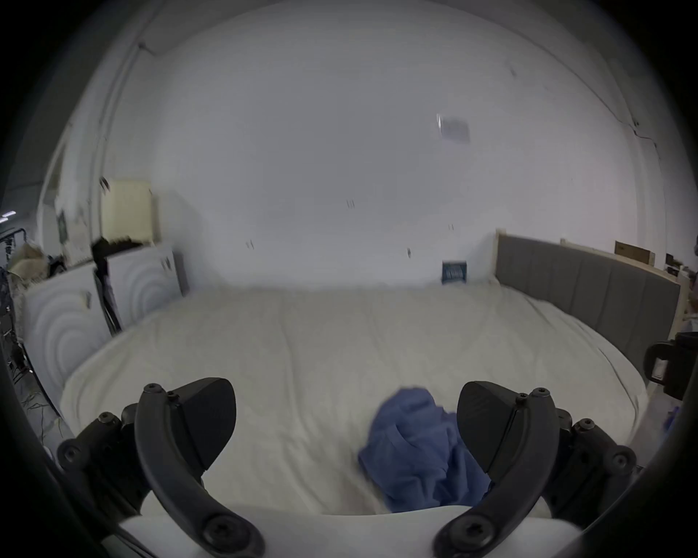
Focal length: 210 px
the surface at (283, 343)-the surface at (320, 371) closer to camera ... surface at (320, 371)
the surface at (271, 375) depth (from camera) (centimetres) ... 45.8
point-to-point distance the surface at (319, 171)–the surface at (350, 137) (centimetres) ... 27.2
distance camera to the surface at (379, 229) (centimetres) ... 115.7
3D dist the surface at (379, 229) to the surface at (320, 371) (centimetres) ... 88.8
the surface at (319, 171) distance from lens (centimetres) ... 106.9
